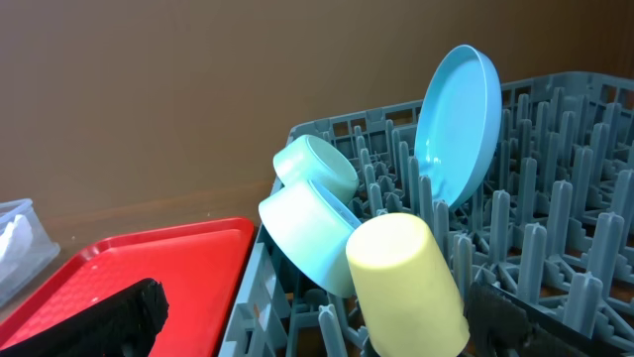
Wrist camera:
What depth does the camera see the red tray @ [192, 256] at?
17.9 in
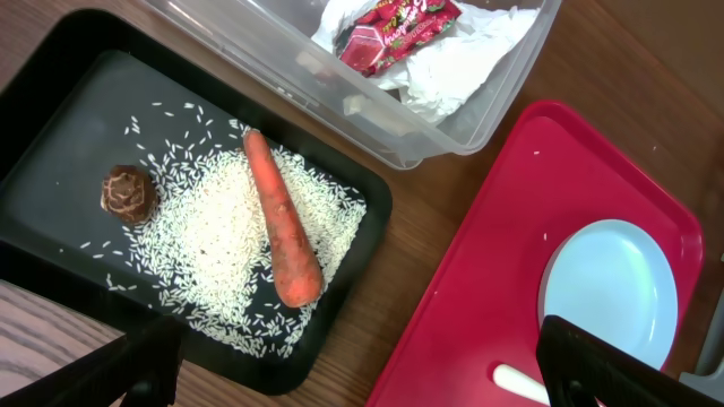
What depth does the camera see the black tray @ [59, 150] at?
10.7 in
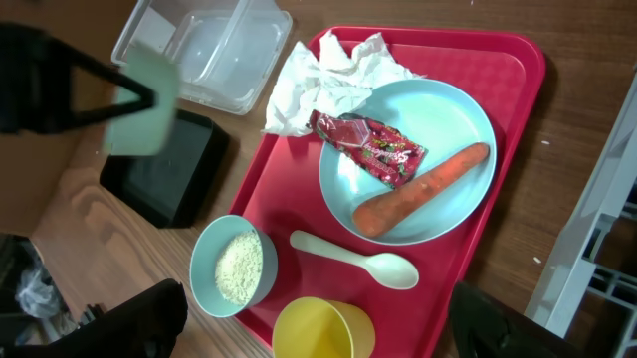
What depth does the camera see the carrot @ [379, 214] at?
12.2 in
